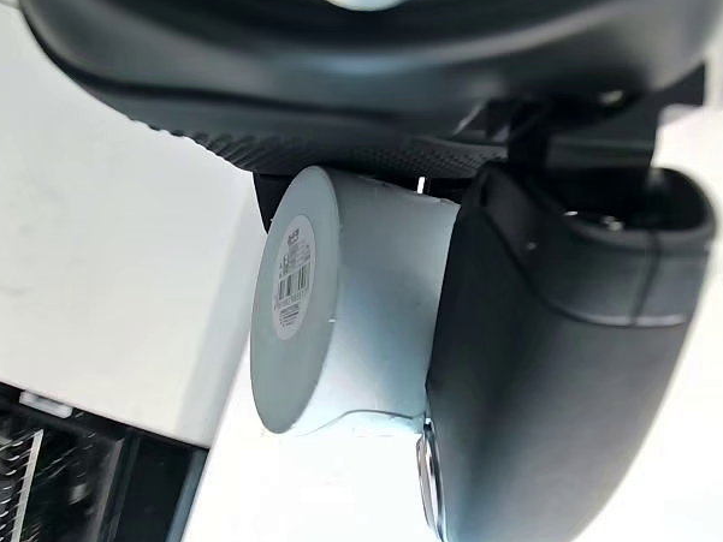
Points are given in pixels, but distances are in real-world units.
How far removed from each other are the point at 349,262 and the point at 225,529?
0.472 metres

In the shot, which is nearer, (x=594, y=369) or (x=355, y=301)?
(x=594, y=369)

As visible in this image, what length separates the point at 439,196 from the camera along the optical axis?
102mm

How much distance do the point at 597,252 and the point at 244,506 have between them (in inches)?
19.30

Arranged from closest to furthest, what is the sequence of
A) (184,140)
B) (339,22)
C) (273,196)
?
(339,22), (273,196), (184,140)

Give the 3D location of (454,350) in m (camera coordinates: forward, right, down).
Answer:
(0.064, 0.017, 0.014)

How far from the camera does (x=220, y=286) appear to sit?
15.80 inches

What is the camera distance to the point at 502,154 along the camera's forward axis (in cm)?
7.3

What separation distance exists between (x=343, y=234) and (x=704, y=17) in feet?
0.192

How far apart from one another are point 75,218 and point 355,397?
459mm

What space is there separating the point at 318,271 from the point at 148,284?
0.400 metres

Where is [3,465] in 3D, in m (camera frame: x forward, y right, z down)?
(0.434, -0.441, 0.240)

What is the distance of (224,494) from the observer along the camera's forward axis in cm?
39.4

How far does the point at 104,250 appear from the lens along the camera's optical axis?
40.2 centimetres

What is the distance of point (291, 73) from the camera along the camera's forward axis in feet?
0.150

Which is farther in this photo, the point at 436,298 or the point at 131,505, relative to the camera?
the point at 131,505

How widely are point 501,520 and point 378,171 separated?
0.261 feet

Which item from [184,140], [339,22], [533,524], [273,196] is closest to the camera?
[339,22]

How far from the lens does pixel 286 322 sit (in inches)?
3.39

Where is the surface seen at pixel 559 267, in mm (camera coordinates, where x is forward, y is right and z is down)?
(43, 24, 0)

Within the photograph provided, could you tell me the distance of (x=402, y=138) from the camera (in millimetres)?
66

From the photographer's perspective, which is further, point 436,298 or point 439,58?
point 436,298

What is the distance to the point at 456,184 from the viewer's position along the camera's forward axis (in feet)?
0.328
